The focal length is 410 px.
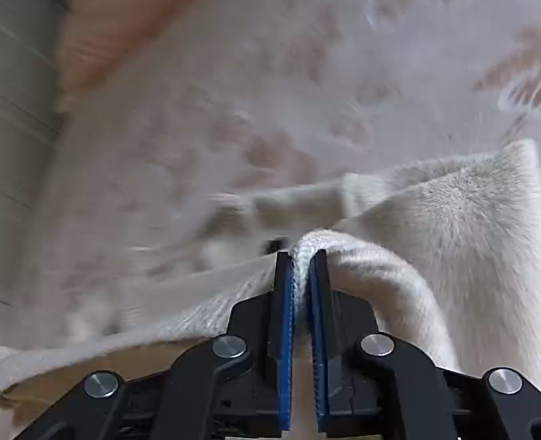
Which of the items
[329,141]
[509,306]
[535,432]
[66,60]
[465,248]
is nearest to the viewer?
[535,432]

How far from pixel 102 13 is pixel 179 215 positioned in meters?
0.737

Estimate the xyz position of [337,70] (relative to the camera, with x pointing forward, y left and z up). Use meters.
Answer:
(0.361, -0.061, 0.137)

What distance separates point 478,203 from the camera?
18.9 cm

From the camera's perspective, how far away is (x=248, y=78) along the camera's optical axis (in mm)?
467

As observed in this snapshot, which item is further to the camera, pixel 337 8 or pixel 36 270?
pixel 36 270

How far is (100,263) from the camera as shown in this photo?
1.743 feet

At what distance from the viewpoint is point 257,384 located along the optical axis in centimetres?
7.8

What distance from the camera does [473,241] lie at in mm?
181

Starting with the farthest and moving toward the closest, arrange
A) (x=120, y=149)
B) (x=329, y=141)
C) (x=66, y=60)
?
1. (x=66, y=60)
2. (x=120, y=149)
3. (x=329, y=141)

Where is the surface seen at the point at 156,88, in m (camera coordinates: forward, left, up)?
(0.663, 0.198, 0.219)

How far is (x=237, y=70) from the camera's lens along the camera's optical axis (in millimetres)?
493

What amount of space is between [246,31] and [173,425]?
55.1cm

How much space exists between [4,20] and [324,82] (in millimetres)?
1965

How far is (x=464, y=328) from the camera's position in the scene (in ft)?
0.546

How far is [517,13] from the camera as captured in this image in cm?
24.4

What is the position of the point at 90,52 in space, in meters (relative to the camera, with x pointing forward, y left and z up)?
(0.941, 0.479, 0.419)

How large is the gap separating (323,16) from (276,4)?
0.121 meters

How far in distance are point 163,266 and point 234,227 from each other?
0.349ft

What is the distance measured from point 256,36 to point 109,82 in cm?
56.8

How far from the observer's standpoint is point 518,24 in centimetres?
24.1

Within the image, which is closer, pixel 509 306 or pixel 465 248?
pixel 509 306

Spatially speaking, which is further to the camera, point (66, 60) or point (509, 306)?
point (66, 60)
